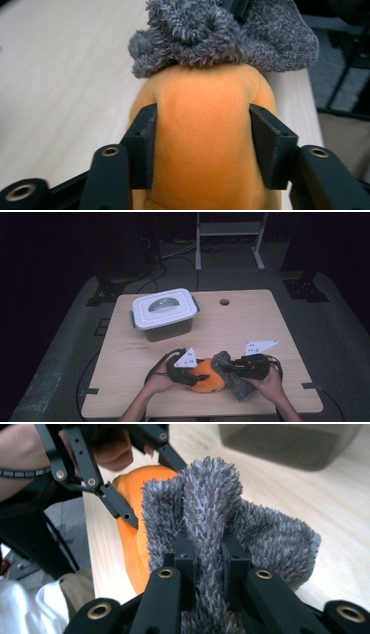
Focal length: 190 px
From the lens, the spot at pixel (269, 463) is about 317mm away.
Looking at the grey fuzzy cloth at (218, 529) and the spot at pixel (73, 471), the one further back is the spot at pixel (73, 471).
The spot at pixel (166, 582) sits 62mm from the camera.
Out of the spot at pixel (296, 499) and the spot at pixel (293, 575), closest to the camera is the spot at pixel (293, 575).
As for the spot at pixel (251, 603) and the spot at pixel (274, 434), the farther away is the spot at pixel (274, 434).
